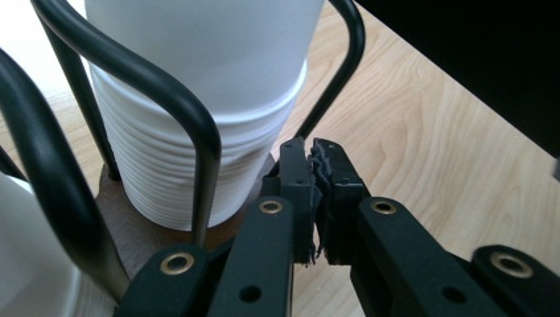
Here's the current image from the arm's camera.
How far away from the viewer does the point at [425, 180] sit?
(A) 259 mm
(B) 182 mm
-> (A)
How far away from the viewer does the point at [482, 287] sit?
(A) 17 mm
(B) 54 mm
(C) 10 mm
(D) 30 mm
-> (B)
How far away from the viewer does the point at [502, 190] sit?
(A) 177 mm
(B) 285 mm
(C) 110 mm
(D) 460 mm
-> (B)
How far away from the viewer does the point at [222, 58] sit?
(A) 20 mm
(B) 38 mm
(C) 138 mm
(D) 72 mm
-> (D)
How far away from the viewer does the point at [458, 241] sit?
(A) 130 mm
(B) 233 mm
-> (B)
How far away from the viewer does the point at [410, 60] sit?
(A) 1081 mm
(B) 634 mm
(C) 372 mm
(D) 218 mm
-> (C)
